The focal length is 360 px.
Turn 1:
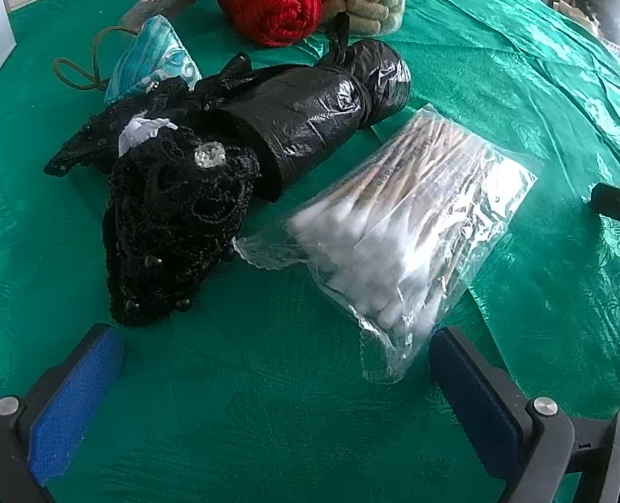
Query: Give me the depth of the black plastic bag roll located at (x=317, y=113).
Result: 131mm.
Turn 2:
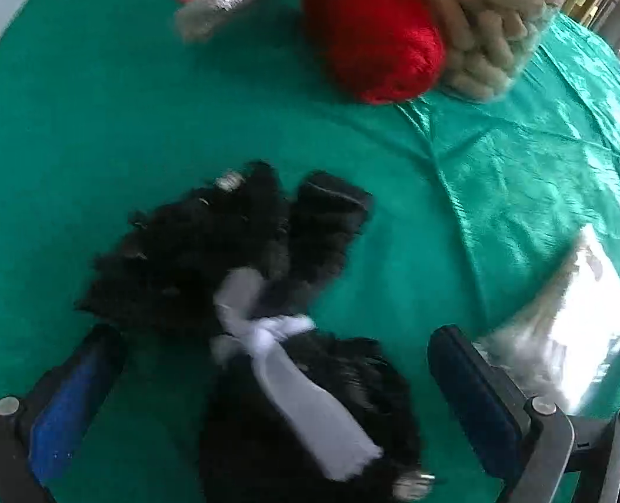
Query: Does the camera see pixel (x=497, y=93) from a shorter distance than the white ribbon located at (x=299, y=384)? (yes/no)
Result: no
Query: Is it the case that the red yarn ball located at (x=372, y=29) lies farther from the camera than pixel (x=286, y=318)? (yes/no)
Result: yes
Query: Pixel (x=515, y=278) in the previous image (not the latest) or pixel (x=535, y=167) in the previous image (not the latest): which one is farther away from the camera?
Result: It would be pixel (x=535, y=167) in the previous image (not the latest).
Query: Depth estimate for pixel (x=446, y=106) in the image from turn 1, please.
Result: The camera is 200mm from pixel (x=446, y=106) in the image from turn 1.
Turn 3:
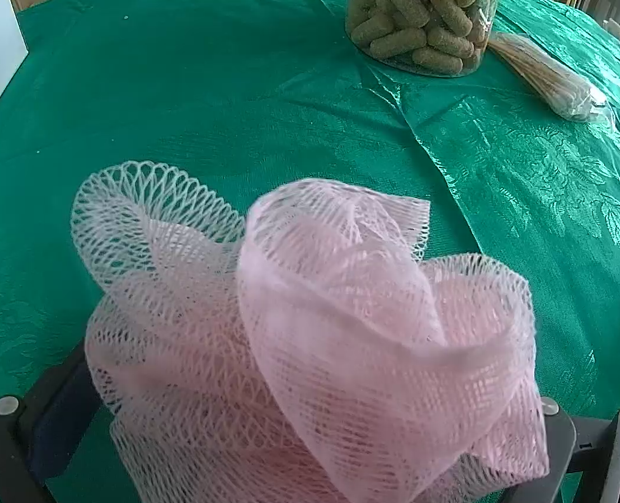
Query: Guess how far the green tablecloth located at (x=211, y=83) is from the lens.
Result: About 182mm from the camera.
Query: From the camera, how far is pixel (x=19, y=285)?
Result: Around 109mm.
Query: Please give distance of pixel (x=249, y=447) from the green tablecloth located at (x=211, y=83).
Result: About 182mm.
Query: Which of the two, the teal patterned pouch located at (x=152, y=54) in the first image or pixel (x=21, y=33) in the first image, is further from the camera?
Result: Pixel (x=21, y=33) in the first image is the farther one.
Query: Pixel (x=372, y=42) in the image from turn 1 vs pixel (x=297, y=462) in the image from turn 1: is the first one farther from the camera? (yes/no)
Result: yes
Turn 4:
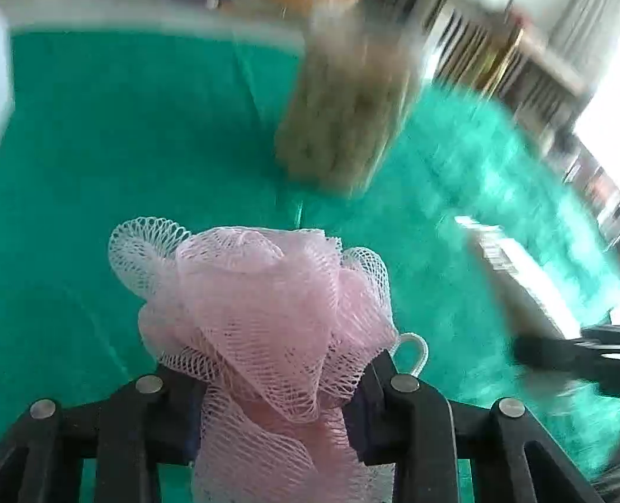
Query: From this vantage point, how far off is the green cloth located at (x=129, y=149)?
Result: 277mm, roughly.
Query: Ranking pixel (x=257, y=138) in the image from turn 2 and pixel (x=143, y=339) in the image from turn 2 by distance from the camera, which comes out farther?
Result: Pixel (x=257, y=138) in the image from turn 2 lies farther out.
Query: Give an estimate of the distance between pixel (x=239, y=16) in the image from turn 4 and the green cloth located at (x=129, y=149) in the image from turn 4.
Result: approx 2067mm
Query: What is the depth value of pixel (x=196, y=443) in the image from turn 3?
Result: I'd estimate 66mm.
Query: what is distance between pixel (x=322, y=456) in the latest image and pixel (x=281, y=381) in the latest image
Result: Somewhere around 25mm.
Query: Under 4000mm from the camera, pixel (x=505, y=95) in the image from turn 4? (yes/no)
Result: yes
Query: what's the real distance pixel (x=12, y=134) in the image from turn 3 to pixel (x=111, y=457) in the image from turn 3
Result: Just about 189mm.
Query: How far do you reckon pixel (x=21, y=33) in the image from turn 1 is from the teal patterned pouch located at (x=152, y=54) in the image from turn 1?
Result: About 289mm, straight-line.
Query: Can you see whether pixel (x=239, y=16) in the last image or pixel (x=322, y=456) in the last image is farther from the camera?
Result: Pixel (x=239, y=16) in the last image is further away.
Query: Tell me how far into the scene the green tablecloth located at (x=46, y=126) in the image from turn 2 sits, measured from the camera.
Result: Its depth is about 126mm.
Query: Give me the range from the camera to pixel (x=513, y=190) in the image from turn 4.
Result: Around 529mm.
